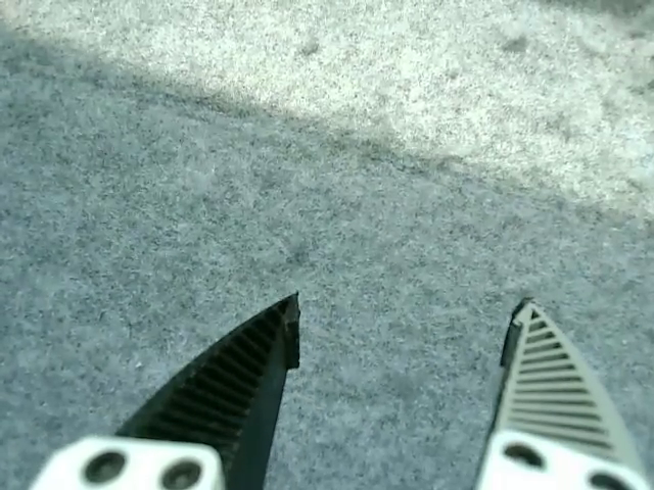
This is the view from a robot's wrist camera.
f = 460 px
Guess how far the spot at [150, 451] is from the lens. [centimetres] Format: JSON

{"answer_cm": 7.4}

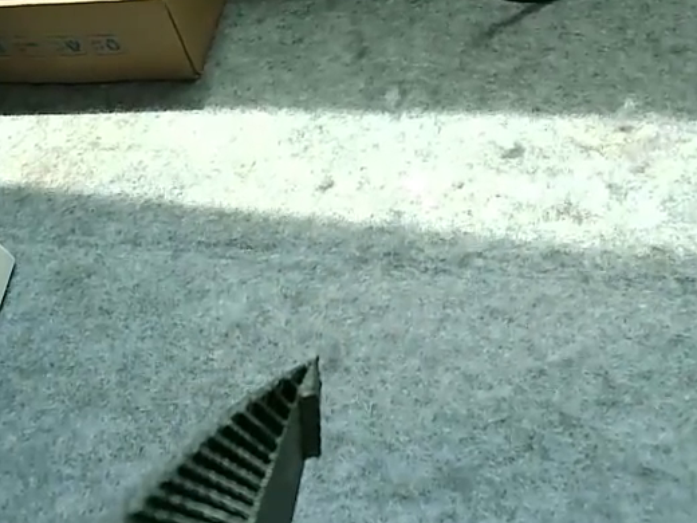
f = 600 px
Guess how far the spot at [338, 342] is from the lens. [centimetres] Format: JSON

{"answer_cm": 23.8}

